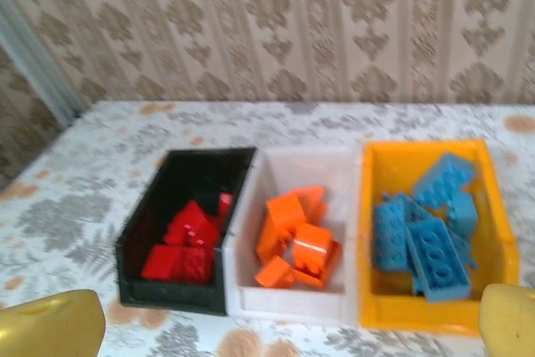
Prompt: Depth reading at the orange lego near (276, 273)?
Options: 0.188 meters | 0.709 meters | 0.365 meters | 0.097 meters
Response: 0.365 meters

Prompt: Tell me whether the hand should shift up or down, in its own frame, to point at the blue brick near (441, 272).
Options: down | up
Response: down

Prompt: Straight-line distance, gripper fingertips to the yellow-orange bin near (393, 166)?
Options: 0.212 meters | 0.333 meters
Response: 0.333 meters

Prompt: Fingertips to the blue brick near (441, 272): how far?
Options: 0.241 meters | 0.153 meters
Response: 0.241 meters

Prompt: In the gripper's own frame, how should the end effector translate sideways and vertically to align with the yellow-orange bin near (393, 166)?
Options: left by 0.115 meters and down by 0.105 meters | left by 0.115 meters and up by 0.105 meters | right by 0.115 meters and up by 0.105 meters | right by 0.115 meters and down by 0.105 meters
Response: right by 0.115 meters and down by 0.105 meters

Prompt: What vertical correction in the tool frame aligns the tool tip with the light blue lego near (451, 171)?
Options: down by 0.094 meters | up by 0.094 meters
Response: down by 0.094 meters

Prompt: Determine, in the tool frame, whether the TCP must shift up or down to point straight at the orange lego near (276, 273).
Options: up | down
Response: down

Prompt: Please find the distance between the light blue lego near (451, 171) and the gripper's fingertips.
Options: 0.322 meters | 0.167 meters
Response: 0.322 meters

